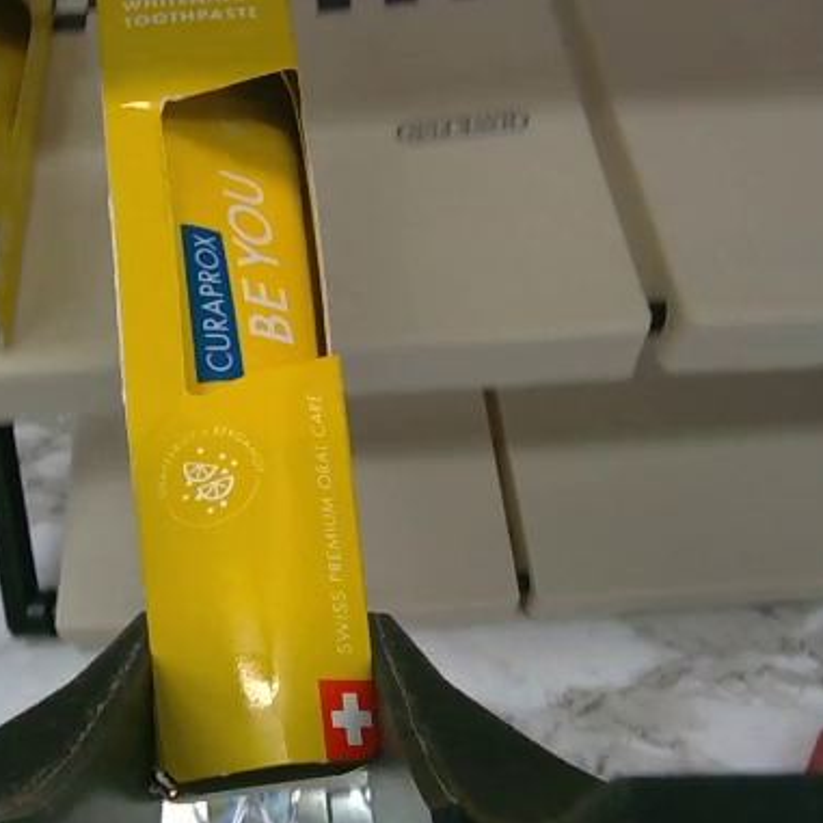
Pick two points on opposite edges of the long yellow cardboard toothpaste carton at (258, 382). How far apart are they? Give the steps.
Real size ~ 3.4 cm
Edge pixels: (127, 395), (340, 375)
Apparent size = sqrt((340 - 127)**2 + (395 - 375)**2) = 214 px
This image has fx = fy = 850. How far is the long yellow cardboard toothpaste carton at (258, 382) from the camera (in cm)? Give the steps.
Distance from the camera = focal length * real size / apparent size = 850 * 3.4 / 214 = 13.5 cm
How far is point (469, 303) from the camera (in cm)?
23.7
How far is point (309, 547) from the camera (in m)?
0.132
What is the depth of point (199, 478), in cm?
13.3
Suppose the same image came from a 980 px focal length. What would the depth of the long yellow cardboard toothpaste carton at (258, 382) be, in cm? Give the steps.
Distance from the camera = focal length * real size / apparent size = 980 * 3.4 / 214 = 15.6 cm
